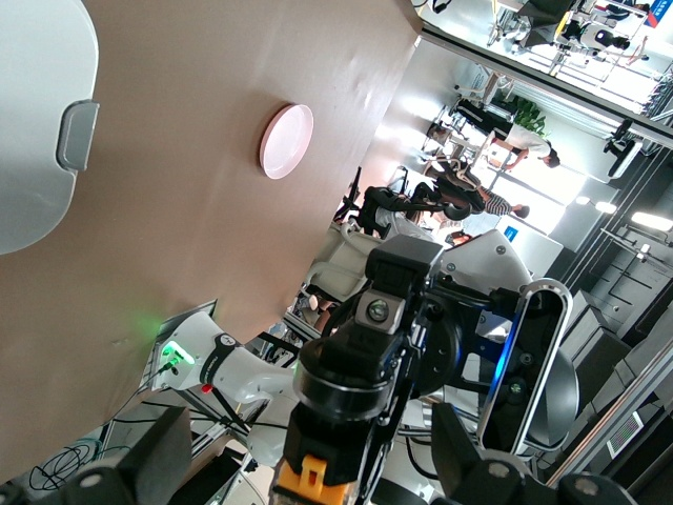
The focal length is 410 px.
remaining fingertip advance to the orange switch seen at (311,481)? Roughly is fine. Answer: 2 cm
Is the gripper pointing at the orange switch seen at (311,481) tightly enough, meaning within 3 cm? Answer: No
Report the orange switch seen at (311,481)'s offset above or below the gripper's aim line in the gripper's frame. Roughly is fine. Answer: Down 4 cm
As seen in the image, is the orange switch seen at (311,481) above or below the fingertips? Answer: Below
